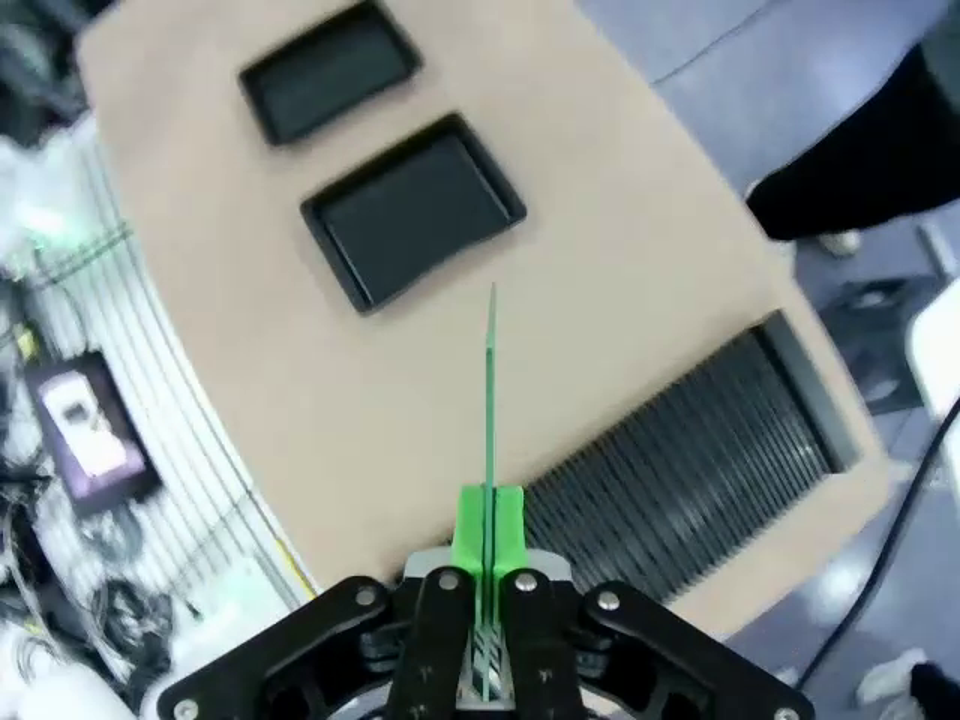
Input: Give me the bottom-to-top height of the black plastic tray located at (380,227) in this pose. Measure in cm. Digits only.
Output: 2.3
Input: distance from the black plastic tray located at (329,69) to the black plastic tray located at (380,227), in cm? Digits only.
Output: 21.9
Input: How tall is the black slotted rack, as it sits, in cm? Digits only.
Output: 4.7
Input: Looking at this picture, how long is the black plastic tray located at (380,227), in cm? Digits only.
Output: 19.0
